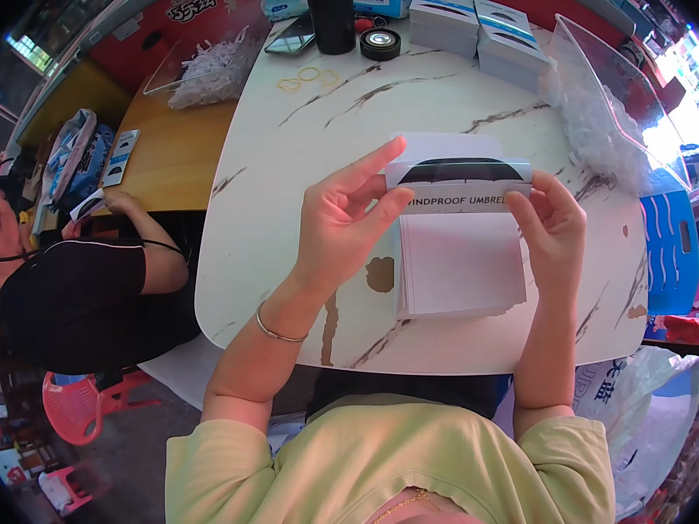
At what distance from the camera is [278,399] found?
101.8 centimetres

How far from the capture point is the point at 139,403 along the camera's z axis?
0.887 meters

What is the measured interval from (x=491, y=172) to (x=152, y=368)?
102.6cm

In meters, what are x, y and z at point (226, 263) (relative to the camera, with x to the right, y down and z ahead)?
(-0.163, 0.001, 0.330)

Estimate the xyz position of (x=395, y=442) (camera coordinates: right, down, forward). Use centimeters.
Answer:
(4.1, 16.6, 20.3)

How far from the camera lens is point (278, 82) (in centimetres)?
36.4

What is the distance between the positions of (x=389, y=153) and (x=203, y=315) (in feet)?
1.025

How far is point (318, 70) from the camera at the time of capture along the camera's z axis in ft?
1.184

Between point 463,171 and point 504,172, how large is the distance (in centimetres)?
3.5

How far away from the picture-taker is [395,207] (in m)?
0.190

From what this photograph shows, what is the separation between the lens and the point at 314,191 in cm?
18.8

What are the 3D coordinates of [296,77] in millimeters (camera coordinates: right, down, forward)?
(-88, -307, 363)

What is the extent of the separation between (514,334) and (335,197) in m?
0.276

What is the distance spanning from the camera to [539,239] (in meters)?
0.172

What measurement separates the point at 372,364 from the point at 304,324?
113 millimetres

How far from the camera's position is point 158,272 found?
429 millimetres

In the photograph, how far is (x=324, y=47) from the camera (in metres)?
0.360
